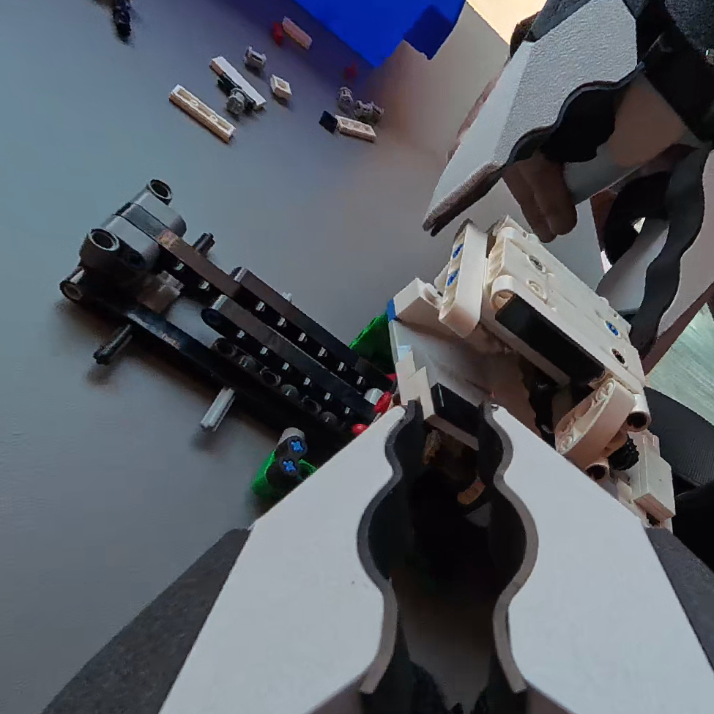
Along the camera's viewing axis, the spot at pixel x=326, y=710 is 6.2cm out.
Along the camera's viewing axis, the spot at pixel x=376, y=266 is 28.7cm out.
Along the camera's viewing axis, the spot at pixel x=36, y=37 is 24.7cm out.
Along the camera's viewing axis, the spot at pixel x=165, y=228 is 19.6cm out.
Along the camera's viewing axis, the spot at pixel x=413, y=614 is 18.9cm out.
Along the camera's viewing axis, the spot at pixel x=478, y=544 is 20.9cm out.
